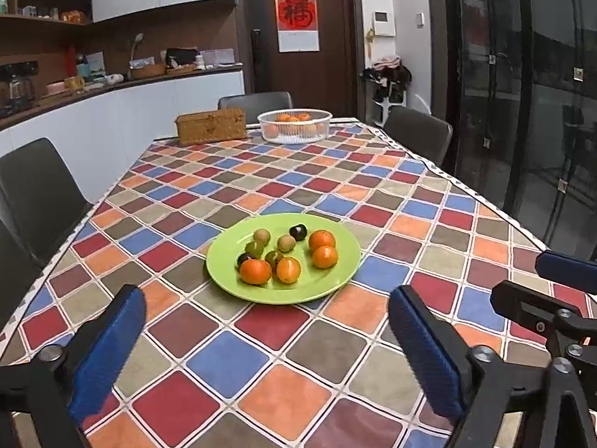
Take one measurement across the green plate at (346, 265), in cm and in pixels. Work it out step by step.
True size ≈ 22.0 cm
Opposite edges: (205, 258), (361, 258)
Size in pixels = 361 − 205 = 156 px
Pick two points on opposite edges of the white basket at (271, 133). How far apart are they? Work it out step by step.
True size ≈ 24.1 cm
Opposite edges: (259, 127), (330, 124)
Size in pixels = √((330 − 259)² + (127 − 124)²) = 71 px
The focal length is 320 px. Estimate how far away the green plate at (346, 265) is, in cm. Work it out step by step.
Distance from the camera = focal length × true size / size in pixels = 320 × 22.0 / 156 = 45.1 cm
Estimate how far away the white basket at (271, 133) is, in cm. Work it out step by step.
Distance from the camera = focal length × true size / size in pixels = 320 × 24.1 / 71 = 108.6 cm
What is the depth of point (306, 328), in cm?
34.1
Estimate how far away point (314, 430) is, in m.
0.224
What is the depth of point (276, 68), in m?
2.443
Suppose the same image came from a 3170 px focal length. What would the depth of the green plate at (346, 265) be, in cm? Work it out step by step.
Distance from the camera = focal length × true size / size in pixels = 3170 × 22.0 / 156 = 447.1 cm
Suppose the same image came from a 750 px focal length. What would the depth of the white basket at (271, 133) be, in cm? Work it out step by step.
Distance from the camera = focal length × true size / size in pixels = 750 × 24.1 / 71 = 254.6 cm
